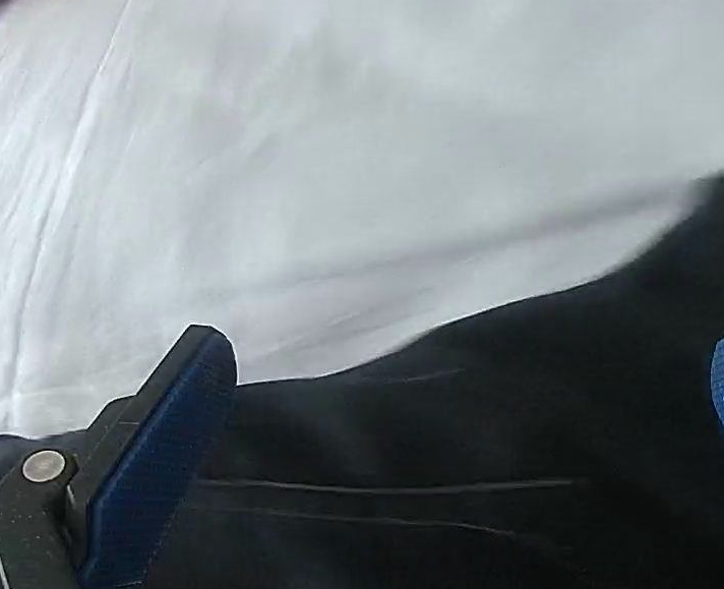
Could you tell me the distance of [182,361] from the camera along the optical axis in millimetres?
107

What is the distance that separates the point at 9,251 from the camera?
0.329m

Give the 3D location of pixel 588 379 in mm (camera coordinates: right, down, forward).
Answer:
(66, 27, 178)

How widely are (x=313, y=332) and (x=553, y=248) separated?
97 mm

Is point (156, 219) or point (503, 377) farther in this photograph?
point (156, 219)

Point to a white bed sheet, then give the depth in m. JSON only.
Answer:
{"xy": [387, 65], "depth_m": 0.328}

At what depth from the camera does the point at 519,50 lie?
1.003 ft

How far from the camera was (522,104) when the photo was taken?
0.283 meters

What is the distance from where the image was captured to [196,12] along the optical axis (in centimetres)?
42.6

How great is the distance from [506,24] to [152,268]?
0.231m

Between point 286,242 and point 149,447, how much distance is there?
19.0cm

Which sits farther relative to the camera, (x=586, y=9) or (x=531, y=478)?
(x=586, y=9)

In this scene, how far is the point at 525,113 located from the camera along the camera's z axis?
10.97 inches

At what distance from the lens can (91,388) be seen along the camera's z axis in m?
0.255

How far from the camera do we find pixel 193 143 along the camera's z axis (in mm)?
333

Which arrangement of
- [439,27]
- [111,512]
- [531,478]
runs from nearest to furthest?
[111,512]
[531,478]
[439,27]

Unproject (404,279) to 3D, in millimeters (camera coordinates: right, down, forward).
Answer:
(16, -6, 245)

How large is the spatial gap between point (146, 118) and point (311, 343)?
208mm
